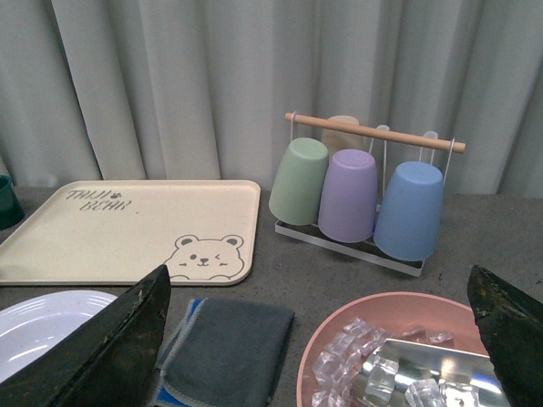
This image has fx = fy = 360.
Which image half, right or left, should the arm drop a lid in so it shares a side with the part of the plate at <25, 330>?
Left.

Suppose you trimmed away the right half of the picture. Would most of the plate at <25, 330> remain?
Yes.

